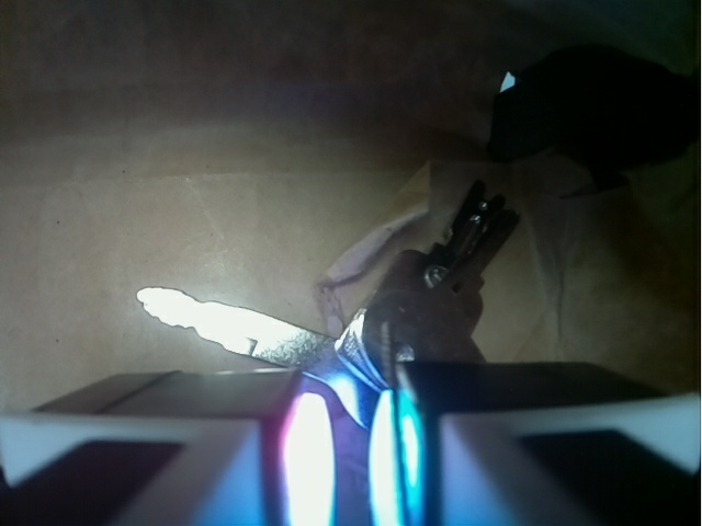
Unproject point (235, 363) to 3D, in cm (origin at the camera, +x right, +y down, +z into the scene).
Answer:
(-2.1, 2.0, 7.5)

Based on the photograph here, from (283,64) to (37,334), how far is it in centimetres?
7.8

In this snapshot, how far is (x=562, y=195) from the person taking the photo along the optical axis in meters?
0.081

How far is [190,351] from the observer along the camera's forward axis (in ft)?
0.243

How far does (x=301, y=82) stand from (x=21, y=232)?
0.070 meters

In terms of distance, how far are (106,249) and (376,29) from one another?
3.00 inches

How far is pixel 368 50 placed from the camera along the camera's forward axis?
0.081 metres

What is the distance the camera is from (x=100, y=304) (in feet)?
0.239

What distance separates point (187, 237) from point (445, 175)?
61mm

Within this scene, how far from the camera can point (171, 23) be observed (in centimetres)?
7.0

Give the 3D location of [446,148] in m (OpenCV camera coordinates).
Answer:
(0.028, -0.030, 0.090)

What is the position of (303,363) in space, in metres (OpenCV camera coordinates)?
(-0.007, 0.021, 0.079)

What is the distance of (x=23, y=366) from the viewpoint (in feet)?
0.221

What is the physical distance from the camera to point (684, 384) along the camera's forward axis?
0.071 m

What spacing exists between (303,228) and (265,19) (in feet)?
0.147

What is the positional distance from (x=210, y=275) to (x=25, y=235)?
4.1cm

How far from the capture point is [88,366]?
7.0 cm

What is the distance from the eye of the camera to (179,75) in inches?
3.04
